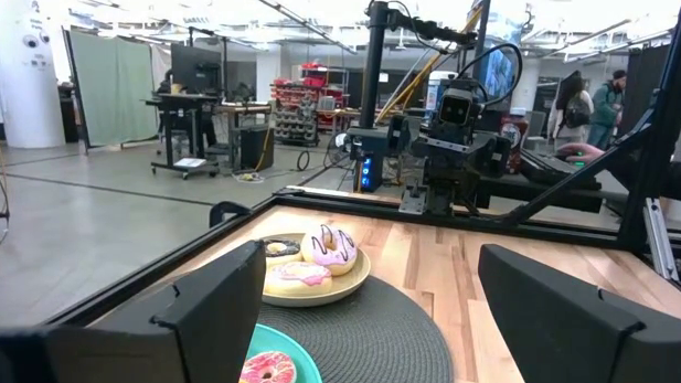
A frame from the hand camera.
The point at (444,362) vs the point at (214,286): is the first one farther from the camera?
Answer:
Yes.
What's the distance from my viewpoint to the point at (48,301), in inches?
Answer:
56.7 inches.
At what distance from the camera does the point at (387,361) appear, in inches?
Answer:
12.1 inches.
